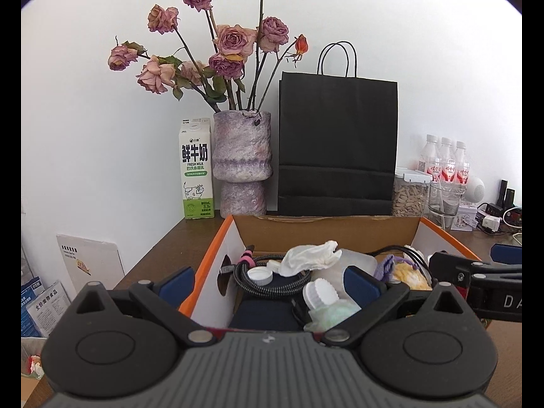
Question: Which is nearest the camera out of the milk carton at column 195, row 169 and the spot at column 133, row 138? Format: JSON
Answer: {"result": "milk carton at column 195, row 169"}

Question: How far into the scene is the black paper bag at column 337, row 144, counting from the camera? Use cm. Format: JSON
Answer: {"result_cm": 45.4}

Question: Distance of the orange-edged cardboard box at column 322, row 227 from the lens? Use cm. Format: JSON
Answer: {"result_cm": 35.7}

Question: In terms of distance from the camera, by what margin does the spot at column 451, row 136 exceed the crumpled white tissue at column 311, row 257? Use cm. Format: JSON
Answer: {"result_cm": 26.8}

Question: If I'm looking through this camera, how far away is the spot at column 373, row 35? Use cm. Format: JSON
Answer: {"result_cm": 44.7}

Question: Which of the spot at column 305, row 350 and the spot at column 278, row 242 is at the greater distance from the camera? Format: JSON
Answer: {"result": "spot at column 278, row 242"}

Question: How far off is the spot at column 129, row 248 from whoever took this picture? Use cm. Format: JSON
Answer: {"result_cm": 70.4}

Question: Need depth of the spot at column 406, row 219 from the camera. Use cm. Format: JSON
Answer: {"result_cm": 34.8}

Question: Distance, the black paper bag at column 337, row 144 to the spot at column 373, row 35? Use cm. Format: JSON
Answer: {"result_cm": 35.9}

